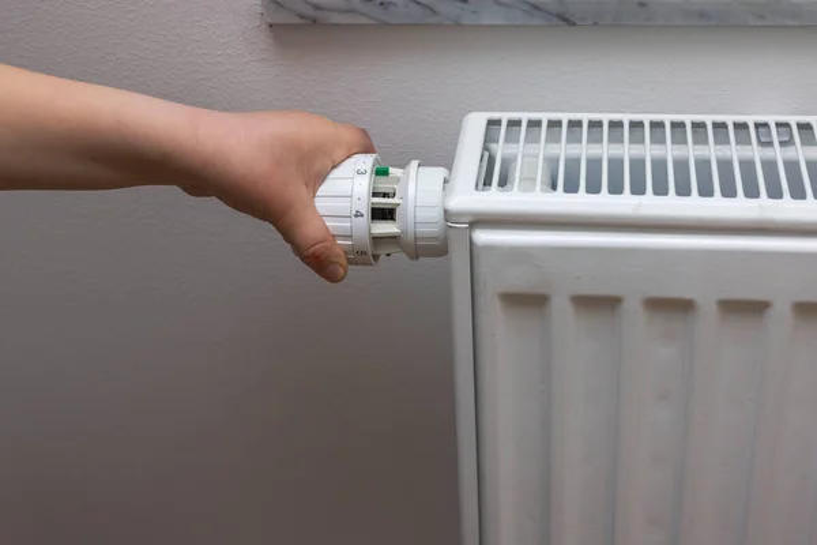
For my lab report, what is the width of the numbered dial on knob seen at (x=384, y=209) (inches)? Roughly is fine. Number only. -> 2
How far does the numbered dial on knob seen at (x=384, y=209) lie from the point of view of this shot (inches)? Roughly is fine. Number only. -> 33
